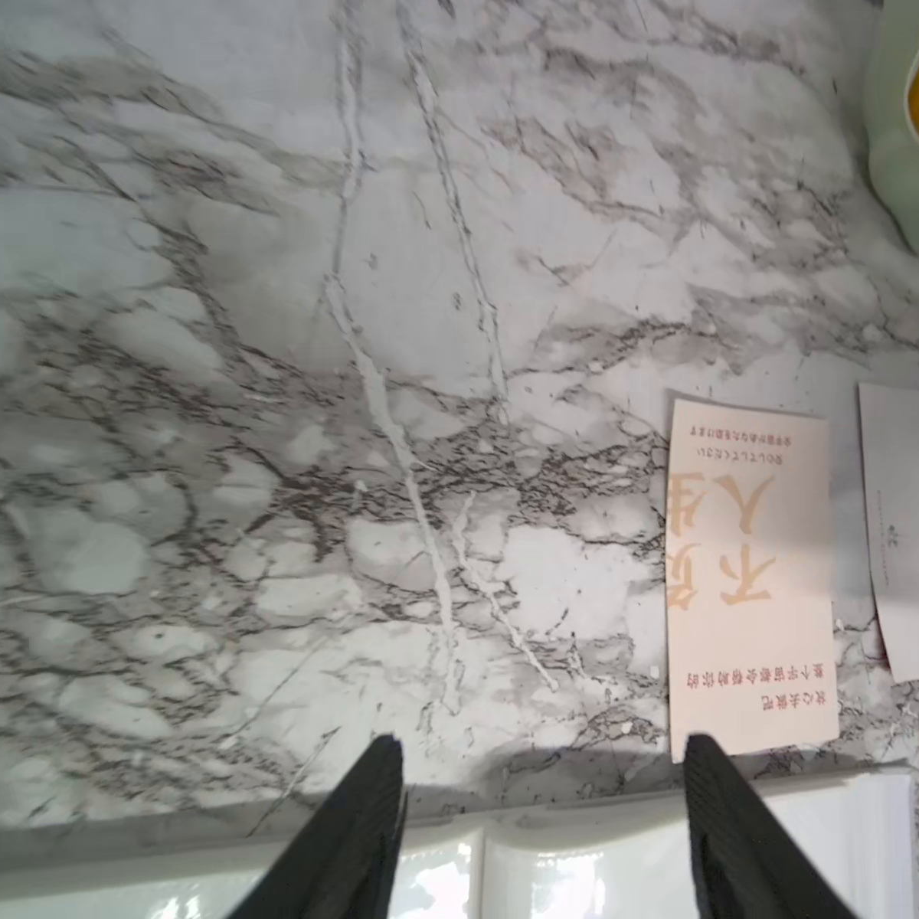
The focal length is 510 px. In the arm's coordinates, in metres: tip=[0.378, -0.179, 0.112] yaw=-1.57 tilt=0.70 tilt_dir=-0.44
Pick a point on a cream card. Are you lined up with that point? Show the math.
Cream card: pixel (750, 547)
Where the gripper would land if it went straight down: (442, 658)
Offset right in the image ≈ 0.139 m
Offset up in the image ≈ 0.039 m
Image right, in the arm's axes = (cos(yaw), sin(yaw)) = (cos(-1.57), sin(-1.57)) = (0.001, -1.000)
Image up, in the arm's axes = (-sin(yaw), cos(yaw)) = (1.000, 0.001)
Move = offset right · image right + offset up · image up = 0.139 · (0.001, -1.000) + 0.039 · (1.000, 0.001) = (0.039, -0.139) m
New position = tip + move = (0.378, -0.179) + (0.039, -0.139) = (0.417, -0.318) m
Distance to move = √(0.039² + (-0.139)²) = 0.144 m
Lined up (within 0.02 m)? 0.144 ≥ 0.02, so no
